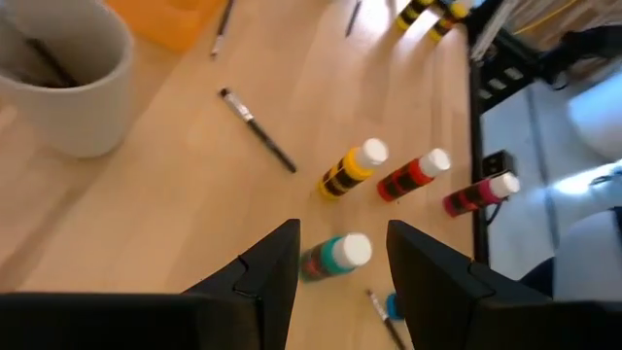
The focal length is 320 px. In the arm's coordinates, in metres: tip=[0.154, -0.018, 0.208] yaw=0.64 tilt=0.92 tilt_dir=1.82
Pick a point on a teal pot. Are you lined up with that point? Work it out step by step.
Teal pot: pixel (335, 258)
Going straight down, the gripper lands at: (217, 299)
Error right in the image ≈ 0.077 m
Error up in the image ≈ 0.028 m
Image right, in the arm's axes = (cos(yaw), sin(yaw)) = (cos(0.64), sin(0.64)) = (0.802, 0.597)
Image up, in the arm's axes = (-sin(yaw), cos(yaw)) = (-0.597, 0.802)
Move = error right * image right + error up * image up = 0.077 * (0.802, 0.597) + 0.028 * (-0.597, 0.802) = (0.045, 0.068) m
Target = tip + move = (0.154, -0.018) + (0.045, 0.068) = (0.199, 0.050) m
Distance to move = sqrt(0.045^2 + 0.068^2) = 0.082 m
Lined up (within 0.02 m)? 0.082 >= 0.02, so no
